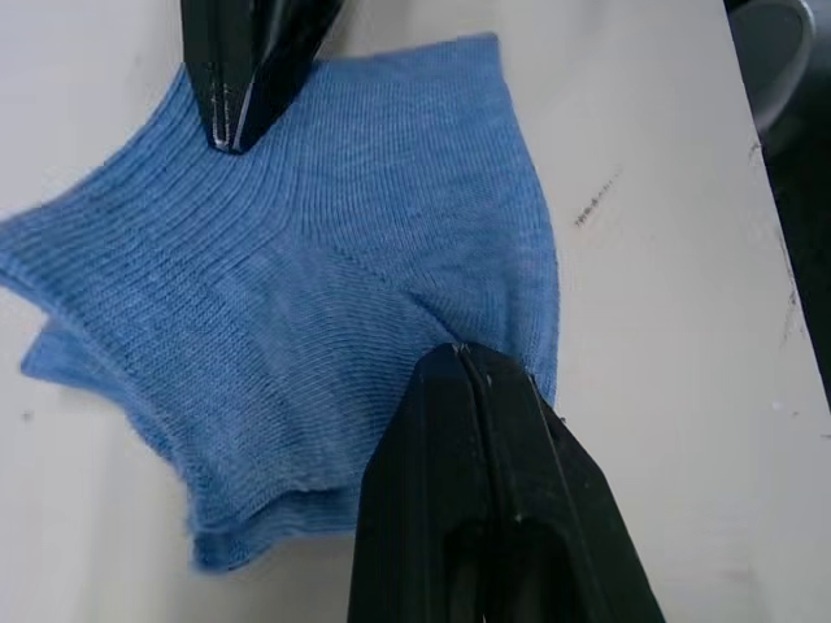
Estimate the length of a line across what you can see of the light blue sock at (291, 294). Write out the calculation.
Actual size: about 11.2 cm
Endpoints: (29, 373), (548, 218)
Size in the image = sqrt((548 - 29)^2 + (373 - 218)^2) = 542 px
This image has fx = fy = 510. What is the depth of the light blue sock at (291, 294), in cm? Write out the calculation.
Distance from the camera = focal length * actual size / size in the image = 510 * 11.2 / 542 = 10.5 cm
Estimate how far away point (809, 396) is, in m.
0.099
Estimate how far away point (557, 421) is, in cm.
7.3
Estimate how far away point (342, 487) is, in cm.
8.6
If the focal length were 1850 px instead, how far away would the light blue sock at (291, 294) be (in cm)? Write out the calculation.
Distance from the camera = focal length * actual size / size in the image = 1850 * 11.2 / 542 = 38.2 cm
